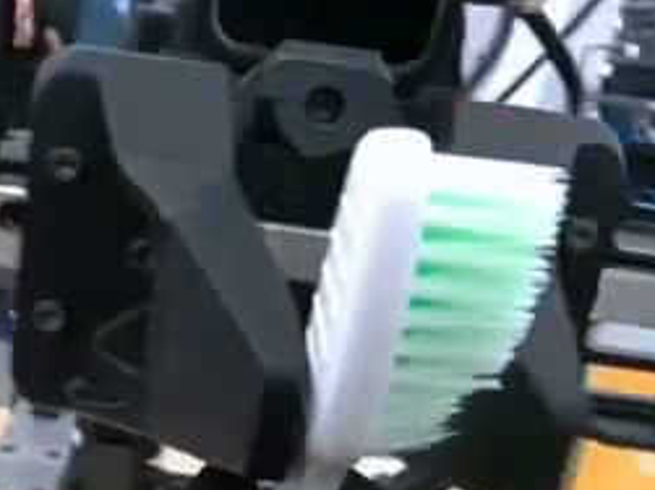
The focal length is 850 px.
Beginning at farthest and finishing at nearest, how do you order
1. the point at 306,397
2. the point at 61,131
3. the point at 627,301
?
the point at 627,301, the point at 61,131, the point at 306,397

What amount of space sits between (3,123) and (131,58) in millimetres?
35

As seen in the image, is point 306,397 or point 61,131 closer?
point 306,397

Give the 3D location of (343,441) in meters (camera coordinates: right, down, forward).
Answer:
(0.001, 0.020, 0.084)

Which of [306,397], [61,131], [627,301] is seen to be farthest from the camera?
[627,301]

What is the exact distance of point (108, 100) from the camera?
124mm

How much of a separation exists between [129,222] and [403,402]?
62 mm

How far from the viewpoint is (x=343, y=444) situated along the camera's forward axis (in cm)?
8.4

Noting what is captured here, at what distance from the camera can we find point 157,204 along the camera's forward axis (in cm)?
10.5

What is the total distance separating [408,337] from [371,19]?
0.102 m

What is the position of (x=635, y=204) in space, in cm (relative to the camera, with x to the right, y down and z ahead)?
(5.6, -0.7, 17.1)

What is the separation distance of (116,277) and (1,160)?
1.50 inches

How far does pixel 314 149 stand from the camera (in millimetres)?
159

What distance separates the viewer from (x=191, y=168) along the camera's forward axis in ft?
0.390

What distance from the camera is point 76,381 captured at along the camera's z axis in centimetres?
13.4

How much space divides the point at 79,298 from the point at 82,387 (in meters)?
0.015

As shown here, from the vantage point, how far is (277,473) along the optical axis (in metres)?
0.085

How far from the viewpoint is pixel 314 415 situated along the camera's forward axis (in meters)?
0.085

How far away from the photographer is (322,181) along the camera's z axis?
0.517ft

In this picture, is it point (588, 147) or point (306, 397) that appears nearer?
point (306, 397)

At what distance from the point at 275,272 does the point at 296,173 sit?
0.062m

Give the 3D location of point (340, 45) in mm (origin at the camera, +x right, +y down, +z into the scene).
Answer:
(2, -39, 172)
